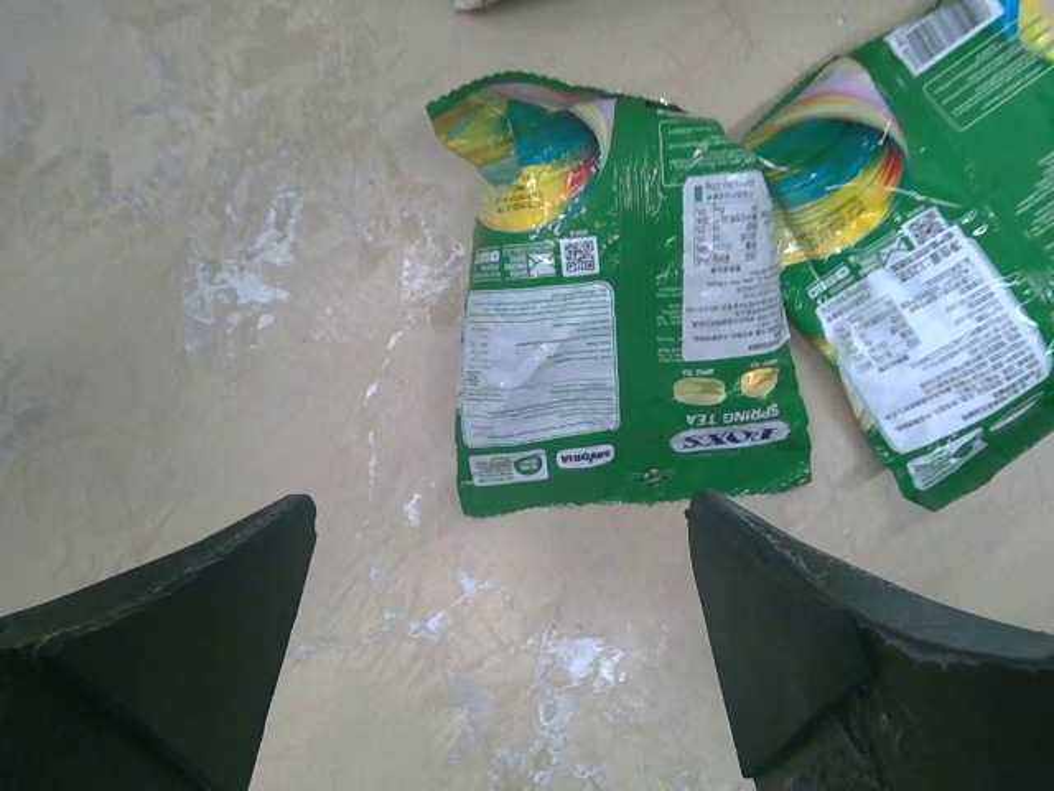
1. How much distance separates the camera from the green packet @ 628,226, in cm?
Approximately 20.2 cm.
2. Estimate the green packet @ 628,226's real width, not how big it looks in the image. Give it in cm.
Approximately 10.5 cm.
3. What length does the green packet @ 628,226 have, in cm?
Approximately 14.8 cm.
